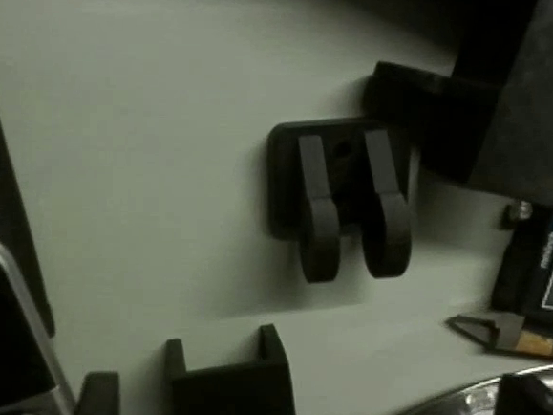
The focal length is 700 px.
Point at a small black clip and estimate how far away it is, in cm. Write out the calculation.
Pixel: (337, 161)
Endpoints: (268, 202), (406, 199)
Apparent span = √((406 - 268)² + (202 - 199)²) = 138 px
True span ≈ 3.9 cm
Distance = focal length · true span / apparent span = 700 · 3.9 / 138 = 19.8 cm
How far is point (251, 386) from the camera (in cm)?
20.6
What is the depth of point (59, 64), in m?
0.198
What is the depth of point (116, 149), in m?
0.207
